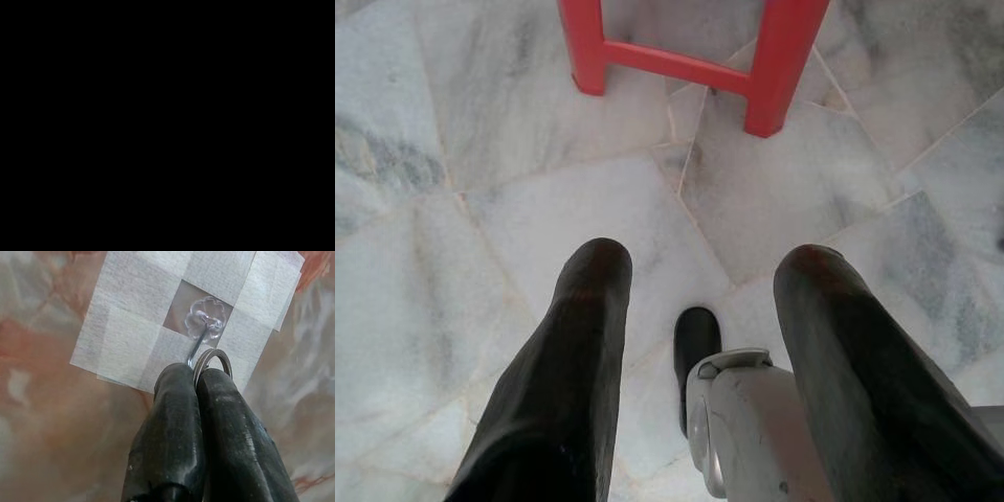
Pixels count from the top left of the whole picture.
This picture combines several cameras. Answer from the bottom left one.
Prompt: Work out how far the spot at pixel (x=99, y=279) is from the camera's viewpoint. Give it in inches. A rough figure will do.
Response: 4

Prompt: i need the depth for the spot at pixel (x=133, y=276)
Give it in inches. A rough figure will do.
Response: 4

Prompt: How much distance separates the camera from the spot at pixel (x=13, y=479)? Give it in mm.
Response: 124

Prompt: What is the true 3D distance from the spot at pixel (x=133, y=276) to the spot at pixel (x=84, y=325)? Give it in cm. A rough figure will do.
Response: 3

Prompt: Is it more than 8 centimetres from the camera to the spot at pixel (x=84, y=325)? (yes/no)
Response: yes

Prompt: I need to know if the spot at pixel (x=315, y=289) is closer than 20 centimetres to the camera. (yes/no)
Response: yes

